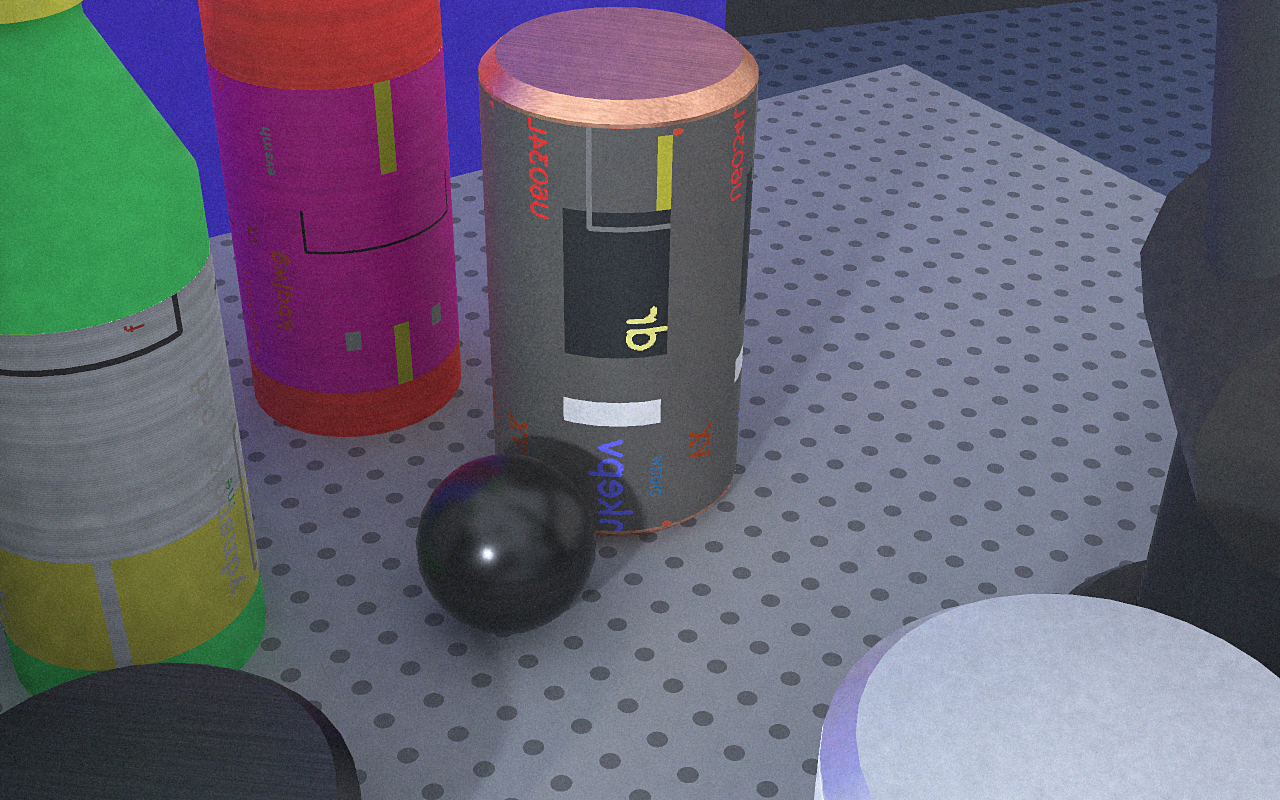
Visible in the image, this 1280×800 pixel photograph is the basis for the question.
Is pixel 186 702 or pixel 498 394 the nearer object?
pixel 186 702

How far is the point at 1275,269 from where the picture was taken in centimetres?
25.9

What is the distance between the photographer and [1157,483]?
0.438m

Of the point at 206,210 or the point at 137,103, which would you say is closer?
the point at 137,103

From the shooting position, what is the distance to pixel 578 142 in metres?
0.350

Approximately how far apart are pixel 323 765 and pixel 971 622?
14.5cm

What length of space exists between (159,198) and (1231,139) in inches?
7.67

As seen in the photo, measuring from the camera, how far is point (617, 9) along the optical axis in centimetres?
39.4

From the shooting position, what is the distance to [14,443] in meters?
0.317

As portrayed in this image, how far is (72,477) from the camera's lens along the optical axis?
32.1 centimetres

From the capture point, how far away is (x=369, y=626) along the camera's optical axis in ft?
1.265

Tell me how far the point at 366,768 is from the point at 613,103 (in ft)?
0.509

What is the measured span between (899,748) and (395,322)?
0.273 metres

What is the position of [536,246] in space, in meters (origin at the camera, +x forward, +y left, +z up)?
(0.370, 0.024, 0.036)

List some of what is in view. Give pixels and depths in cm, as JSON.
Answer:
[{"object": "can", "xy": [619, 254], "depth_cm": 36.4}]

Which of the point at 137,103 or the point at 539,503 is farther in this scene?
the point at 539,503

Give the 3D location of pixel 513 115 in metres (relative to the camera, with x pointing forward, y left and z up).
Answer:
(0.356, 0.028, 0.064)

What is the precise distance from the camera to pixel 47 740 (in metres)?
0.306
